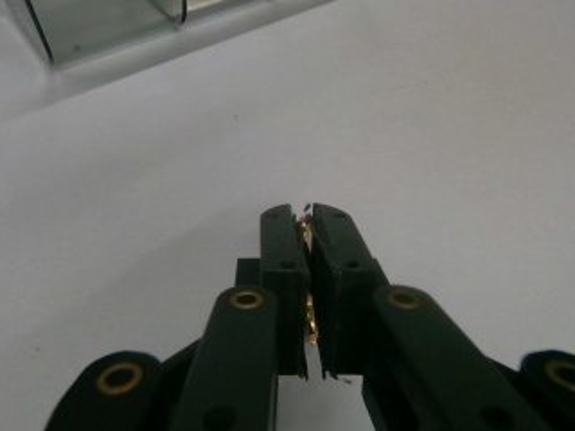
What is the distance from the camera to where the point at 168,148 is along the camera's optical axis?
15.1 centimetres

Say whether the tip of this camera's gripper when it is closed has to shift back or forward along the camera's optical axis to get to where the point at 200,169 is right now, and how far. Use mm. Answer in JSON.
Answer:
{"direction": "forward", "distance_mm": 35}

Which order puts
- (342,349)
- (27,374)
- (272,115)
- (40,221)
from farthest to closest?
(272,115)
(40,221)
(27,374)
(342,349)

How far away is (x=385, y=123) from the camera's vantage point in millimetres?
179

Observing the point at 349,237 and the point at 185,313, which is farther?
the point at 185,313

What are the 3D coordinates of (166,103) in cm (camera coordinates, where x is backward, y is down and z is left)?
(-16.3, -4.8, 5.2)

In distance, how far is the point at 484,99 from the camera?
200 mm

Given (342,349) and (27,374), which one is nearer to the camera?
(342,349)

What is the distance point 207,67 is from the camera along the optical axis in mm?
178

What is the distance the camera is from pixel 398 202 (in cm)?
15.7

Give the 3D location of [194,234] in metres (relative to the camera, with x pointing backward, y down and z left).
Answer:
(-0.134, 0.007, 0.032)

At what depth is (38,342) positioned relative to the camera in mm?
108

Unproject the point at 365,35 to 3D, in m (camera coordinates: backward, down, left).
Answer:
(-0.212, -0.097, -0.042)

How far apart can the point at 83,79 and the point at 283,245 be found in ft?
0.432

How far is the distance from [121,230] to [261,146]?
6.4cm

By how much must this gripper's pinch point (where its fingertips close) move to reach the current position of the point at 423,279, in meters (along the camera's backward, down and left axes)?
(-0.028, 0.015, -0.046)

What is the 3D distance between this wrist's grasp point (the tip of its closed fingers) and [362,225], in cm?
4.3

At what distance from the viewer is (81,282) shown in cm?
11.9

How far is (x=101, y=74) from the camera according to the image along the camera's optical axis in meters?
0.165

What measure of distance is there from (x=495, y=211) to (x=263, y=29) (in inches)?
5.48

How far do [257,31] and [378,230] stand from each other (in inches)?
4.78

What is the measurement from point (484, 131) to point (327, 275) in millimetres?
144

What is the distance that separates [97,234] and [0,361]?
45 mm

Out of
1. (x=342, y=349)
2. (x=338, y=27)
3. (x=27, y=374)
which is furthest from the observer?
(x=338, y=27)

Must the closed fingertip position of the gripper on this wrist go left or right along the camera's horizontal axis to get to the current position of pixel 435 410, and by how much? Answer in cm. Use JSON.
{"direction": "right", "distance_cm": 1.7}

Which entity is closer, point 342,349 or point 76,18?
point 342,349

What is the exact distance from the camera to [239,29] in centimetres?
19.6
